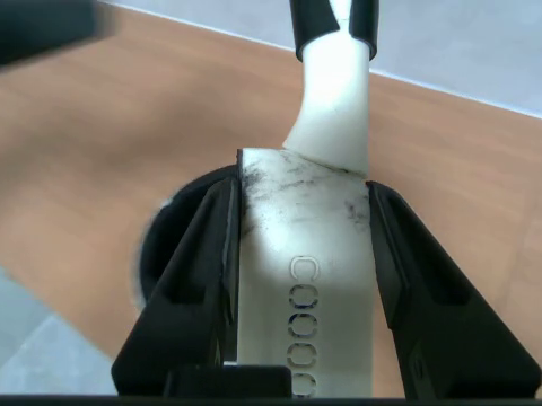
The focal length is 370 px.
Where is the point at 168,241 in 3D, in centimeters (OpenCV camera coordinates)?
(-6.8, 2.6, 24.8)

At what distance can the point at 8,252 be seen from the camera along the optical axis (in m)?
0.512

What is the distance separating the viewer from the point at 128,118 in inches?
26.12

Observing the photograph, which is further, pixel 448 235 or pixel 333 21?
pixel 448 235

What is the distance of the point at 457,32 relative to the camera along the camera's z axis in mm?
521

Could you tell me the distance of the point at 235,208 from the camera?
0.112m

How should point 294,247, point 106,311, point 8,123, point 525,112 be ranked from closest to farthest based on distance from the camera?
point 294,247 < point 106,311 < point 525,112 < point 8,123

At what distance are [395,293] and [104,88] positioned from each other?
0.781 meters

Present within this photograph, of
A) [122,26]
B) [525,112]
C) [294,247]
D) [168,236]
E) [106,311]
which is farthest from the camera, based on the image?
[122,26]

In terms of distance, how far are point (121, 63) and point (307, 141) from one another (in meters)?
0.799

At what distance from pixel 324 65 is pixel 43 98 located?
798 millimetres

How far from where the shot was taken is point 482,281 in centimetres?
40.5

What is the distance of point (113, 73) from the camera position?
76.7cm

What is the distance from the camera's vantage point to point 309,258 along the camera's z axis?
0.112m

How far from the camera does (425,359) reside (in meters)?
0.074

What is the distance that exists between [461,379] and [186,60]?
0.797 meters

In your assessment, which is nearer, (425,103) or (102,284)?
(102,284)

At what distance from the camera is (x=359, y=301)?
0.370 feet

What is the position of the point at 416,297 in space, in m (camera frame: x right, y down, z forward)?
(0.032, 0.021, 0.081)

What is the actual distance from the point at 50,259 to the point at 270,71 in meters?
0.485

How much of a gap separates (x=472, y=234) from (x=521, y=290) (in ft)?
0.261

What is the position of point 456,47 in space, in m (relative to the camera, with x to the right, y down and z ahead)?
(0.274, -0.230, 0.538)

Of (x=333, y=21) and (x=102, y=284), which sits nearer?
(x=333, y=21)
